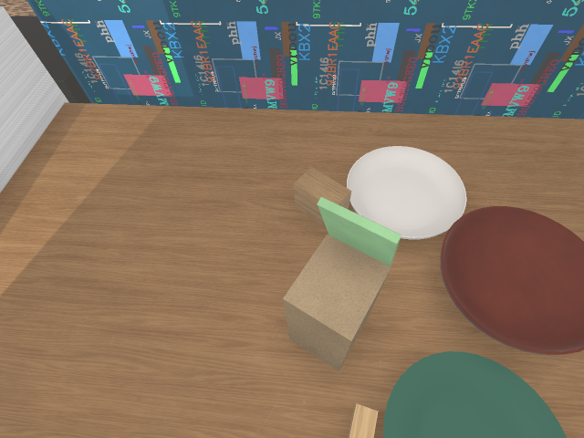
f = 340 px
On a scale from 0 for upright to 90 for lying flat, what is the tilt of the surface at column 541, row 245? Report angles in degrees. 38
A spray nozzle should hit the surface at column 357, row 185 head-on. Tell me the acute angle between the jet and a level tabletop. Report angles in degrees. 65
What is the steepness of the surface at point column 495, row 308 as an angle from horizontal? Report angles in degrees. 1
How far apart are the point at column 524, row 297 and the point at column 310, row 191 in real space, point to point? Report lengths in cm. 32.9
